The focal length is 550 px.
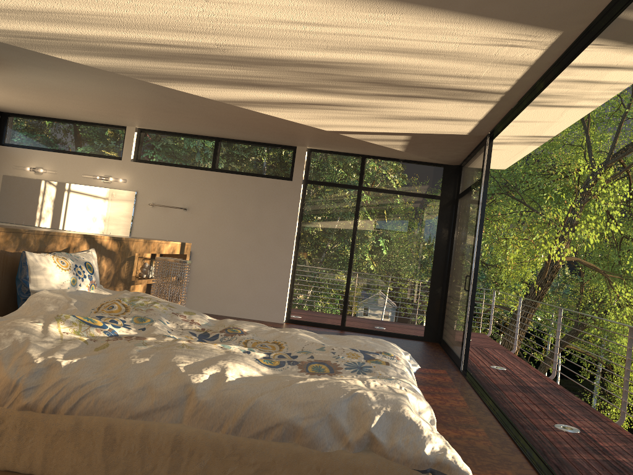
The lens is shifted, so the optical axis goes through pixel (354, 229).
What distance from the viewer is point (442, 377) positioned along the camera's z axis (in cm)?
524

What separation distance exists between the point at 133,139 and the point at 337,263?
3.39m

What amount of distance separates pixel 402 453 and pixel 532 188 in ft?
49.9

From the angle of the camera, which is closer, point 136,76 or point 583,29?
point 583,29

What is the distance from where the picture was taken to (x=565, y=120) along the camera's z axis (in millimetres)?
5306

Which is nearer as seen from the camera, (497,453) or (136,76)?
(497,453)

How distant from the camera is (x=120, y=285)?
3.91 m

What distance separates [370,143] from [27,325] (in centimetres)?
450

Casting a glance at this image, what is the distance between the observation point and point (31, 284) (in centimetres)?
265

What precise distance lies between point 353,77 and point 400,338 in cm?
462

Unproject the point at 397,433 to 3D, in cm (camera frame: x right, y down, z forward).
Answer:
(13, 62, 167)

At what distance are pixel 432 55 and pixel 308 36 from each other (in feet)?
2.71

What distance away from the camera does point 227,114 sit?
5.05 m

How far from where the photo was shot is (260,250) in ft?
25.0

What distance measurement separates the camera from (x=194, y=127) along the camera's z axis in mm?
6674

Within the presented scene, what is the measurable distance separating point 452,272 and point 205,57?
15.2 ft

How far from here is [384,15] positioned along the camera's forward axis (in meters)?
2.83

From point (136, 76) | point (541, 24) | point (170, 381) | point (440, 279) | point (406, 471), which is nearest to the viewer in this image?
point (406, 471)

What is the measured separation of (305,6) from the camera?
2.71 m

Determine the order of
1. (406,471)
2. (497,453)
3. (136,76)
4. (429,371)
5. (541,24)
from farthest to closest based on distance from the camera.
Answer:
(429,371) → (136,76) → (497,453) → (541,24) → (406,471)

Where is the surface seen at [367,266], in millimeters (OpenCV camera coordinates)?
(178, 517, 7656)

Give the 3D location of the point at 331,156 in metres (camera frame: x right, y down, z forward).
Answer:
(-0.34, -1.04, 7.76)

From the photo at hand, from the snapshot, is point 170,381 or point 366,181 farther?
point 366,181
